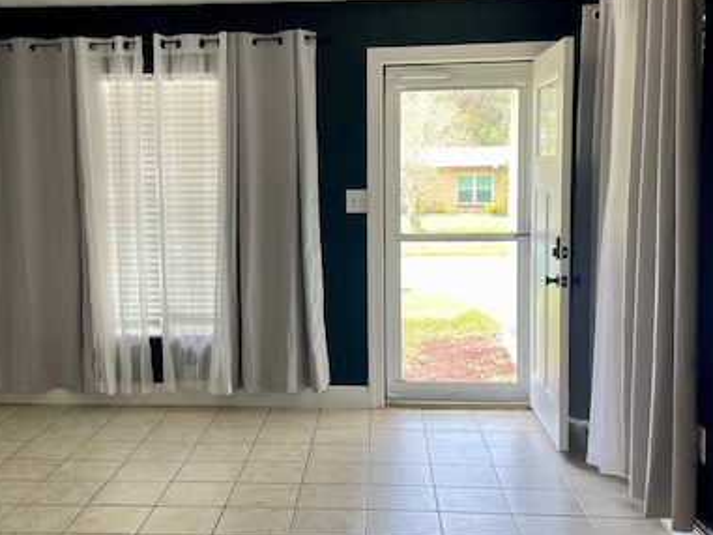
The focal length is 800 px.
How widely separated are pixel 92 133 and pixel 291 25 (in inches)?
48.7

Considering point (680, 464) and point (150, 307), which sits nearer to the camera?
point (680, 464)

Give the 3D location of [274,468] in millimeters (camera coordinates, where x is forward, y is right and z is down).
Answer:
(3631, -378, 917)

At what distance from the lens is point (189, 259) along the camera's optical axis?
4.44 meters

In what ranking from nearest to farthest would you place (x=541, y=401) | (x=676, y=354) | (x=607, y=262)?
(x=676, y=354) → (x=607, y=262) → (x=541, y=401)

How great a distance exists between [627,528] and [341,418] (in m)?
1.75

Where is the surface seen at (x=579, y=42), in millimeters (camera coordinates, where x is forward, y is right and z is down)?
(4169, 1133, -1152)

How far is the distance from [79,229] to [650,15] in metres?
3.08

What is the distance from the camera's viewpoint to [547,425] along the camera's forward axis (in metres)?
4.07

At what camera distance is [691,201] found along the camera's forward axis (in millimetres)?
2556

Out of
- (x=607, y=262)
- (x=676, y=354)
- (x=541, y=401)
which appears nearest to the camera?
(x=676, y=354)

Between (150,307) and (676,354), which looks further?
(150,307)

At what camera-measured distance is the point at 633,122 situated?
9.59 feet

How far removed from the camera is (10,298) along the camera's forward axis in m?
4.47

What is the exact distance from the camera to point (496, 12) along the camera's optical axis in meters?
4.32

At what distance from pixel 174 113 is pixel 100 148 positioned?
0.46m

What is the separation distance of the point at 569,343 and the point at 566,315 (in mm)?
175

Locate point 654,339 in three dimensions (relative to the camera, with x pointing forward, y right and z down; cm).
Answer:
(271, 98, 24)

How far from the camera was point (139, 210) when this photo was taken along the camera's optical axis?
4.40 m

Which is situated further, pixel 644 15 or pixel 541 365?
pixel 541 365

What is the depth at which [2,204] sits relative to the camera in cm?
442

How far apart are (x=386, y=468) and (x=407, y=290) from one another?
1.29m

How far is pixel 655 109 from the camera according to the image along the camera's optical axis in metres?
2.73
